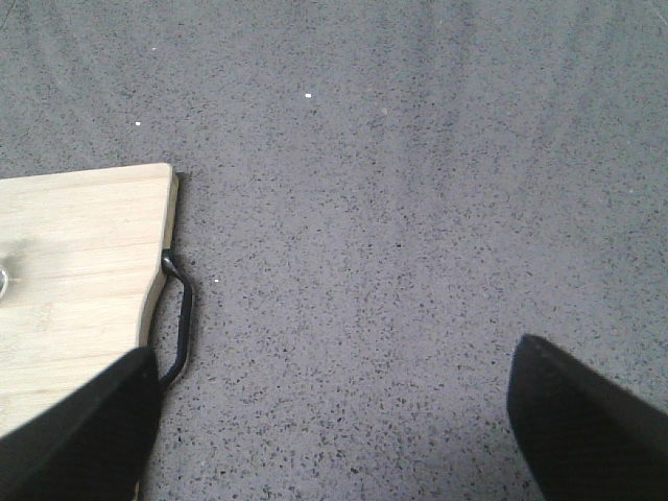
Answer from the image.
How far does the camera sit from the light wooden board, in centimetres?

Approx. 35.7 cm.

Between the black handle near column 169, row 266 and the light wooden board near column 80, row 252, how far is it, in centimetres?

Approx. 6.4 cm.

